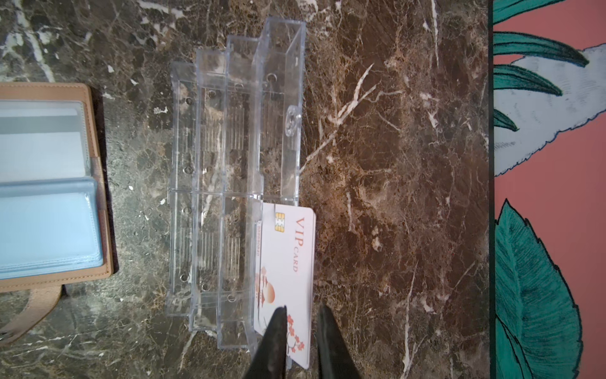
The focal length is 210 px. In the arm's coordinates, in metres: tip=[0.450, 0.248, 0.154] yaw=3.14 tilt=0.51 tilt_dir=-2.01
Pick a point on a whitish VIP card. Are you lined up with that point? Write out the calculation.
Whitish VIP card: at (285, 251)
Where the gripper would land: (284, 284)
Error right in the image ≈ 0.001 m
Error up in the image ≈ 0.018 m
Image right, in the arm's axes = (cos(yaw), sin(yaw)) = (cos(3.14), sin(3.14)) = (-1.000, 0.002)
Image up, in the arm's axes = (-sin(yaw), cos(yaw)) = (-0.002, -1.000)
Move = error right · image right + error up · image up = 0.001 · (-1.000, 0.002) + 0.018 · (-0.002, -1.000) = (-0.001, -0.018) m
New position = tip + move = (0.450, 0.248) + (-0.001, -0.018) = (0.449, 0.230) m
Length of the move = √((-0.001)² + (-0.018)²) = 0.018 m
Lined up (within 0.02 m)? 0.018 < 0.02, so yes
